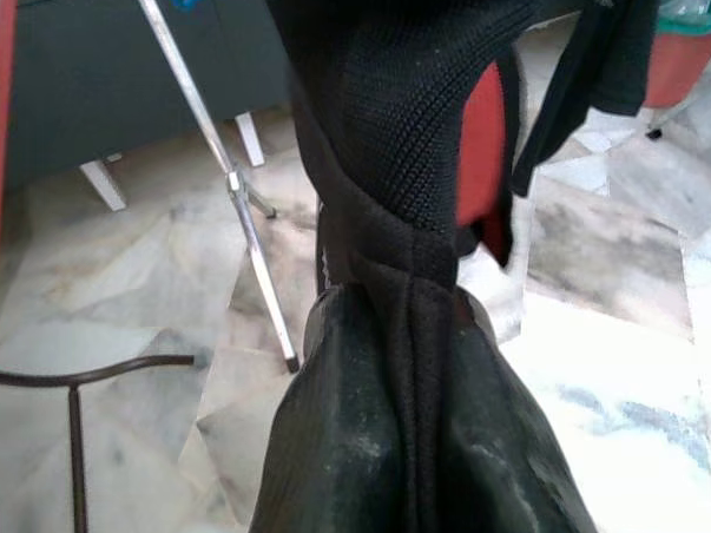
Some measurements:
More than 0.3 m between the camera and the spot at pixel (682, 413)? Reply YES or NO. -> YES
